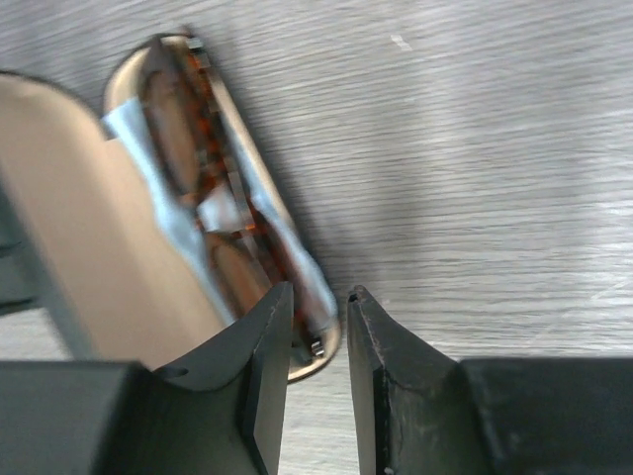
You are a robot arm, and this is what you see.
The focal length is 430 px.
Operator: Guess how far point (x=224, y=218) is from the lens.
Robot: 185 mm
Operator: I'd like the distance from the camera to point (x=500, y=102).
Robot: 157 mm
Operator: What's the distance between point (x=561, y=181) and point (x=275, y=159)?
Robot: 115 mm
